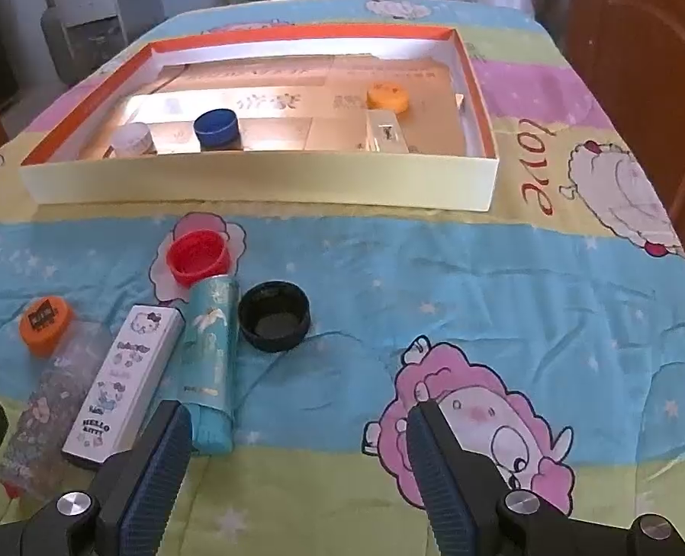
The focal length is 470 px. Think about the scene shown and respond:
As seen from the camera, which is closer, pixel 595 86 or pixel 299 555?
pixel 299 555

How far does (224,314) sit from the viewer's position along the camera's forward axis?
0.191 m

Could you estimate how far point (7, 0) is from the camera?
6.182 feet

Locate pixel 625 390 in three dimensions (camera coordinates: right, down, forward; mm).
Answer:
(120, 46, 169)

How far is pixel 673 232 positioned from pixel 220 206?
273 mm

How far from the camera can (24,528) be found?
6.1 centimetres

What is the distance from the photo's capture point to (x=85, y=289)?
219 mm

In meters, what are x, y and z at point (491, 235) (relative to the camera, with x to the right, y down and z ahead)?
(0.077, -0.022, 0.233)

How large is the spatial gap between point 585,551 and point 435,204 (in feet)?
0.657

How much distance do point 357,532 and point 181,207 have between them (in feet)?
0.654

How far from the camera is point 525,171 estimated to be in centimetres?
27.3

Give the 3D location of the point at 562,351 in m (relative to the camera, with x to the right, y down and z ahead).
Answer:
(0.094, 0.031, 0.184)

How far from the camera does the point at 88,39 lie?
68.12 inches

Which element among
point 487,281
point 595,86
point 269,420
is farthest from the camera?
point 595,86

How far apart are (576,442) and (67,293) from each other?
0.248 m

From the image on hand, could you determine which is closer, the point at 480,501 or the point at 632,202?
the point at 480,501

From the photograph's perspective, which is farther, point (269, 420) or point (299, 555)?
point (269, 420)

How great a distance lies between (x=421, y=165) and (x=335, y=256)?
0.206ft

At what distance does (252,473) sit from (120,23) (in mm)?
2063

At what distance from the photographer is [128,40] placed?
1690 millimetres

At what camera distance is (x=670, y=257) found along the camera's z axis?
0.725 ft

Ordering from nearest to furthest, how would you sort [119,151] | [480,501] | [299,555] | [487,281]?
1. [480,501]
2. [299,555]
3. [487,281]
4. [119,151]

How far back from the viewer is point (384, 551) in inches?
5.29
